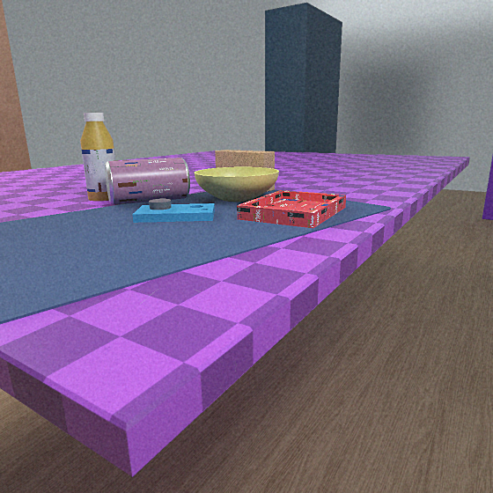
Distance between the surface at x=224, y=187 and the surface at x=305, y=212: 16.2 centimeters
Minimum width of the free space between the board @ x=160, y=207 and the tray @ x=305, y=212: 3.1 centimeters
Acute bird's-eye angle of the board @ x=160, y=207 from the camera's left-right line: 2°
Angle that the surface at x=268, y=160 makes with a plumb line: 0°
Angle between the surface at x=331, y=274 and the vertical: 1°
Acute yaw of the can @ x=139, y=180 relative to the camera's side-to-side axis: 24°
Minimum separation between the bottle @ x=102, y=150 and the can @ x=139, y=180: 1.7 centimeters
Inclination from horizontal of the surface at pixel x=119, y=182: 83°
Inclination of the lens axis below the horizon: 17°
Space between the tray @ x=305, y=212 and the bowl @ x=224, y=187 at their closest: 1.5 centimeters
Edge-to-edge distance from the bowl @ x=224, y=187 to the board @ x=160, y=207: 3.8 centimeters
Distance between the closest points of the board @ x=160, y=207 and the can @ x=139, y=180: 5.6 centimeters
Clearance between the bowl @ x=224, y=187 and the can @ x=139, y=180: 0.8 centimeters
